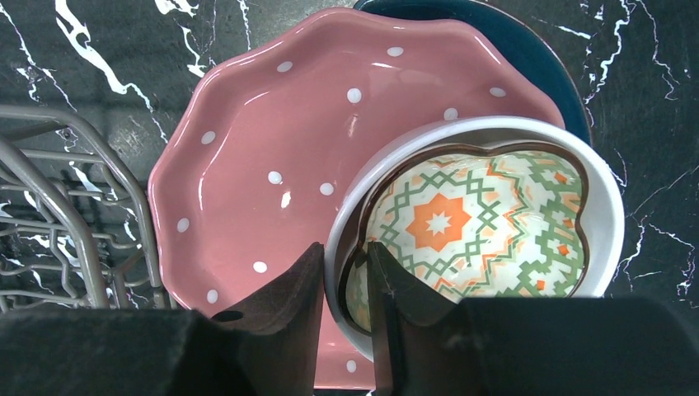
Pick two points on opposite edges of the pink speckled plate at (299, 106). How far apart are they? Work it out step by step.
Physical span ~ 15.3 cm
Edge pixels: (155, 222), (488, 43)
Span in pixels = sqrt((488 - 155)**2 + (222 - 43)**2) = 378 px
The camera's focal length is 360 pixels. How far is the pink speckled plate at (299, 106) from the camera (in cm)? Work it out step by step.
Depth = focal length * physical span / span in pixels = 360 * 15.3 / 378 = 14.6 cm
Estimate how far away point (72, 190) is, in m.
0.222
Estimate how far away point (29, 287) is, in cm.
25.7
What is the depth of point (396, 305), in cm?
8.1
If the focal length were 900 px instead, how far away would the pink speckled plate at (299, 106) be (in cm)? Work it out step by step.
Depth = focal length * physical span / span in pixels = 900 * 15.3 / 378 = 36.4 cm
